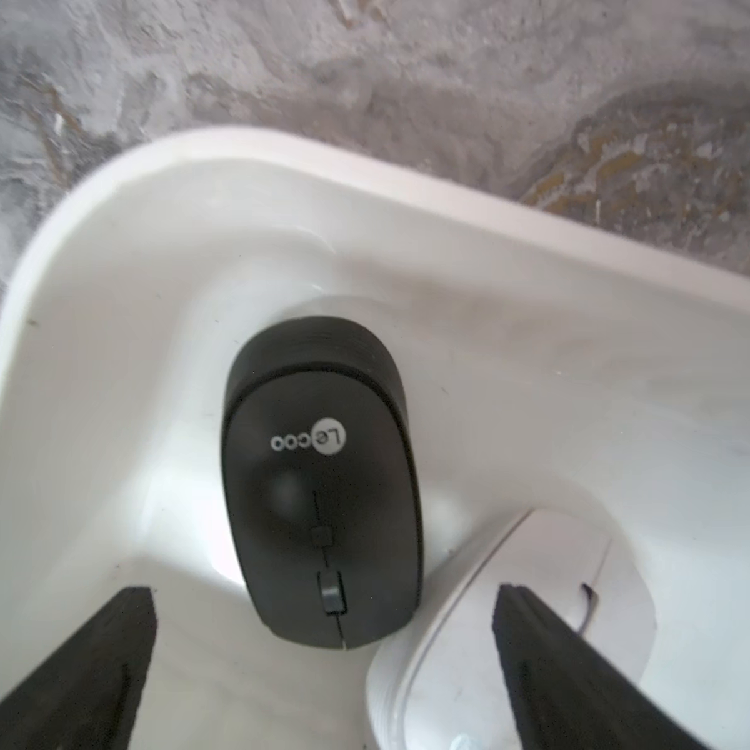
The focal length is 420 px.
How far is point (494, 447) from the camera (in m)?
0.143
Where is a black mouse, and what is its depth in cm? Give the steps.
Location: (320, 482)
Endpoints: (226, 498), (414, 469)
Span in pixels = sqrt((414 - 226)^2 + (498 - 469)^2) = 190 px
Real span ≈ 5.3 cm
Depth = focal length * real span / span in pixels = 420 * 5.3 / 190 = 11.7 cm
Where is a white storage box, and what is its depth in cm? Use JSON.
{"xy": [629, 389], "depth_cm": 13.8}
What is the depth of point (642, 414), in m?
0.139
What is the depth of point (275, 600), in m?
0.123
